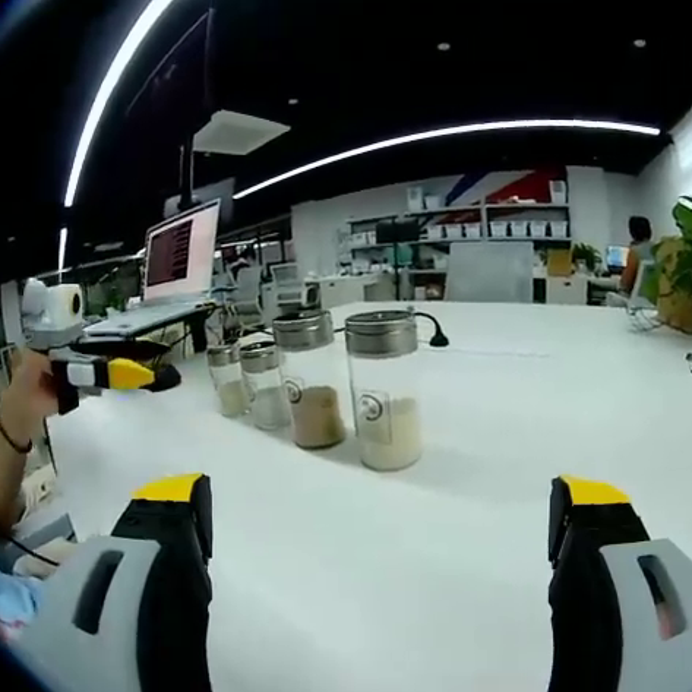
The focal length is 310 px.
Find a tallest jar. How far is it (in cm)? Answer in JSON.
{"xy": [381, 335], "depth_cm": 21.2}
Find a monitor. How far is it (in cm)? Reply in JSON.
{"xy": [179, 243], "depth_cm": 64.2}
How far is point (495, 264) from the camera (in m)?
1.441
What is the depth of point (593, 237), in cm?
379.0
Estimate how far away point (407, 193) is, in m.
5.072
